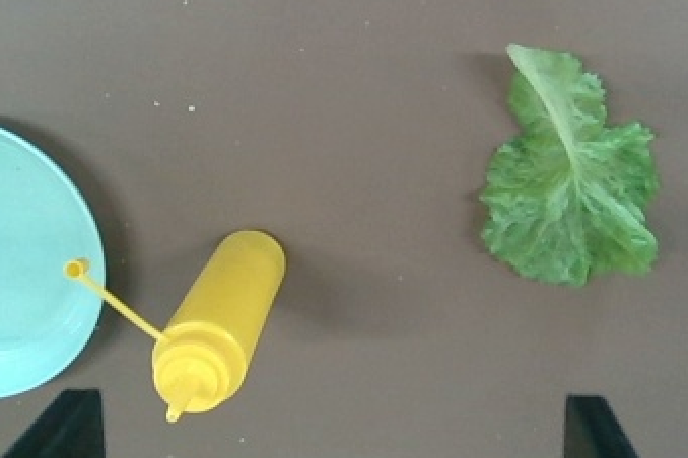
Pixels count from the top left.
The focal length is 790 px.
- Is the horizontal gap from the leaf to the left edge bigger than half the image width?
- Yes.
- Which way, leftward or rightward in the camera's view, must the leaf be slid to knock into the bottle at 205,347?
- Leftward.
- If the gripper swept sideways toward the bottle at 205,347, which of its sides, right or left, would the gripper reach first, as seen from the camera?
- Right.
